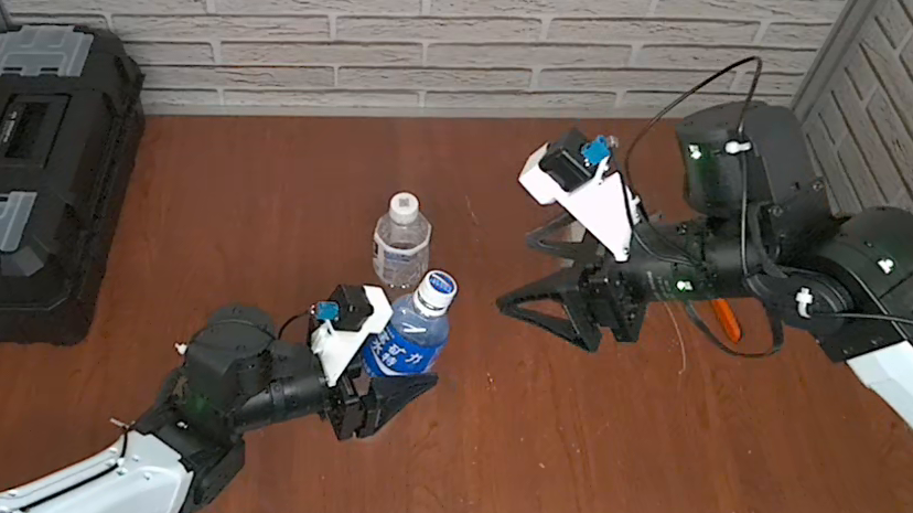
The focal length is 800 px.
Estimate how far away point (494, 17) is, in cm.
114.0
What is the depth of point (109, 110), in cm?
104.2
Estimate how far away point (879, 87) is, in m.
1.08
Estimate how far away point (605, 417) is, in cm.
92.8
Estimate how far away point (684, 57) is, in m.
1.19
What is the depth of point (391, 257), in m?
0.88
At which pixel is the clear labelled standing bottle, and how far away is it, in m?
(403, 246), 0.871 m
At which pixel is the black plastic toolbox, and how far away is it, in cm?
(3, 227), 87.0 cm
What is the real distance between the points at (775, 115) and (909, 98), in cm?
70.2
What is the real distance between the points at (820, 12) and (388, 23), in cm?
60.8
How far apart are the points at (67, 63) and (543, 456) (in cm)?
76.1
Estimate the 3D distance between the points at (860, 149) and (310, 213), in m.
0.78
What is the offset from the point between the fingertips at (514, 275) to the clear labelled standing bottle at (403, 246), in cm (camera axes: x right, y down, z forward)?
-8.2, -0.7, 23.1
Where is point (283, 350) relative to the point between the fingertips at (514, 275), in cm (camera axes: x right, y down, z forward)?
-18.4, 5.9, -0.4
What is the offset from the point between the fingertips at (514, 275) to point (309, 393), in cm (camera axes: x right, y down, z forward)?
-17.0, 11.1, 6.4
